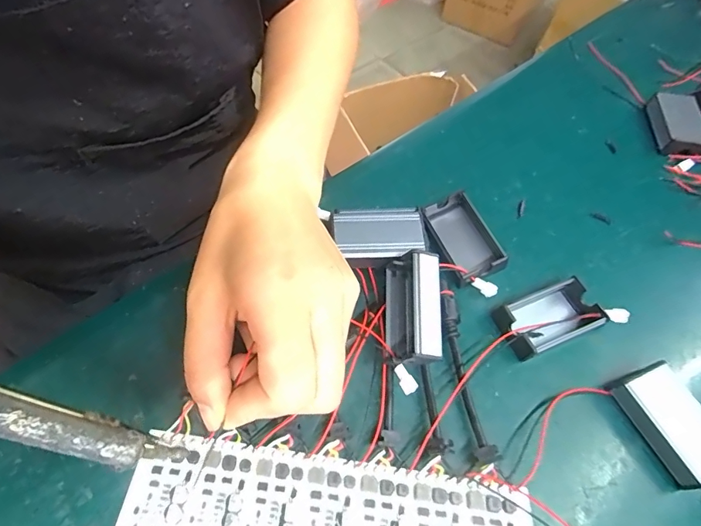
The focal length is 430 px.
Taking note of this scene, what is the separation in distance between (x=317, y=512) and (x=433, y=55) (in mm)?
1740

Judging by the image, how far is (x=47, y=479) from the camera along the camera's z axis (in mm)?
182

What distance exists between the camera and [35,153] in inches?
8.63

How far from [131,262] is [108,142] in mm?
122

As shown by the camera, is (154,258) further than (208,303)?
Yes

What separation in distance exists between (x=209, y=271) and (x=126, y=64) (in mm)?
107

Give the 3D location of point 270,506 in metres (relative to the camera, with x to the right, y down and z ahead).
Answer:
(-0.035, 0.106, 0.186)

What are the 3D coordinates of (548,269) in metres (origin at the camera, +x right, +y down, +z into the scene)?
(0.119, 0.004, 0.272)

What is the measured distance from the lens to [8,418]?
0.14 metres

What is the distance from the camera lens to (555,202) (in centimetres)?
30.0

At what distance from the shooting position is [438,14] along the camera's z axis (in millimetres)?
1703

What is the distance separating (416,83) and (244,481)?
1.18 meters

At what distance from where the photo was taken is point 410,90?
1210 mm

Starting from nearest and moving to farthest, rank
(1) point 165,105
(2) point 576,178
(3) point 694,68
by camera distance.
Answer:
(1) point 165,105 < (2) point 576,178 < (3) point 694,68

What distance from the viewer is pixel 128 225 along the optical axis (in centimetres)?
28.4

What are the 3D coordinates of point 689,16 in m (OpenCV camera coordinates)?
(0.336, -0.246, 0.456)

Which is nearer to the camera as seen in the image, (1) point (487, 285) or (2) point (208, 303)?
(2) point (208, 303)

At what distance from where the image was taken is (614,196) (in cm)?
31.1

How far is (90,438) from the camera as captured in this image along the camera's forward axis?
0.15m

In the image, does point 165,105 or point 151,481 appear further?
point 165,105

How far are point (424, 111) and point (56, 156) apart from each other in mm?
1097

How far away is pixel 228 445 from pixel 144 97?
180 mm

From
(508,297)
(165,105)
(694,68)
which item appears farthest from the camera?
(694,68)
